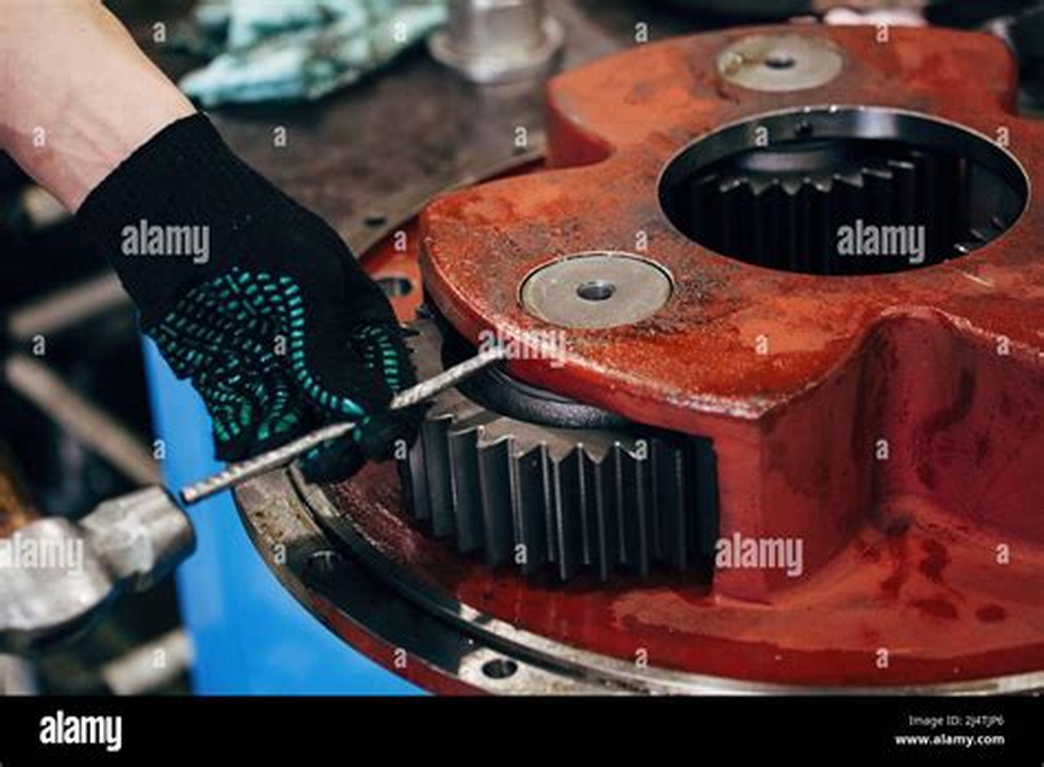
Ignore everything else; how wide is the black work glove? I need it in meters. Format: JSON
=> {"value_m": 0.10}
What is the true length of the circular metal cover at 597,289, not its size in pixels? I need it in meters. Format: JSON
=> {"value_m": 0.07}
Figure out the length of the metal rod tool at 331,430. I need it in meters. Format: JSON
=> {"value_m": 0.16}
